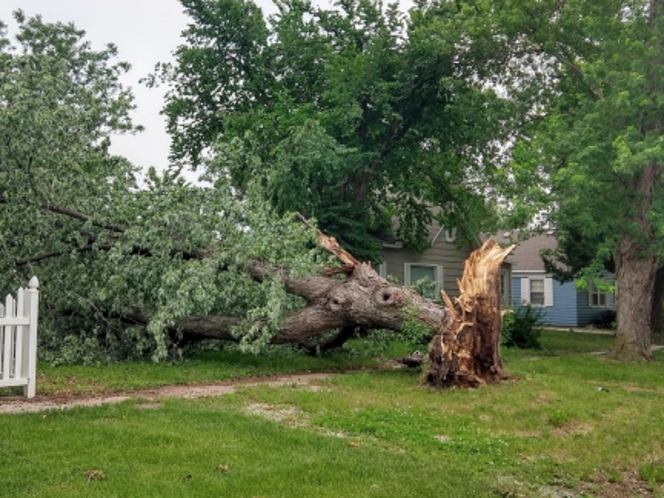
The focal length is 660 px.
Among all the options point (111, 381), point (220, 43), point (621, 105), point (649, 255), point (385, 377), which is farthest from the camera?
point (220, 43)

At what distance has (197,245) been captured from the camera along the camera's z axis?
10.8 meters

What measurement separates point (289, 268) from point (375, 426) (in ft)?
14.6

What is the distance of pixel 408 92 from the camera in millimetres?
17820

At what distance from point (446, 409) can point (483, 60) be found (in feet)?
39.3

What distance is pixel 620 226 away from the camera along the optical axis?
551 inches

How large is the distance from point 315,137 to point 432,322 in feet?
20.4

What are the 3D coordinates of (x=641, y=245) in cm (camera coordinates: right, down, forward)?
(627, -9, 1438)

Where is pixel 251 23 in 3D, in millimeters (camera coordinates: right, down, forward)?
(-2186, -6093, 17643)

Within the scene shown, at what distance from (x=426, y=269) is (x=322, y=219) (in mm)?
7825

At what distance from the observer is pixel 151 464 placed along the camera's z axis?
4.62 meters

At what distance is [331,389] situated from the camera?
8.70 metres

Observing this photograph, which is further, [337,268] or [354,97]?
[354,97]

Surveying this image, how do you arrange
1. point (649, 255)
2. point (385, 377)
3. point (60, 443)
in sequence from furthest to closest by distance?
point (649, 255), point (385, 377), point (60, 443)

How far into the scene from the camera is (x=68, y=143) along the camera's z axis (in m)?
10.6

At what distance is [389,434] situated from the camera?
6.28m

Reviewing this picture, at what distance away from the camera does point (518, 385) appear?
31.0 ft

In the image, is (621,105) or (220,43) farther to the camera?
(220,43)

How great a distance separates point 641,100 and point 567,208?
2634mm

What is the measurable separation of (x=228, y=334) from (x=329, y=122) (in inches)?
286

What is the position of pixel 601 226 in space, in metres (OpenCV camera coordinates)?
(5.37, -0.46, 14.05)

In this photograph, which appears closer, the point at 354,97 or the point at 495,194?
the point at 354,97

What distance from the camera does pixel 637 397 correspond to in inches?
374
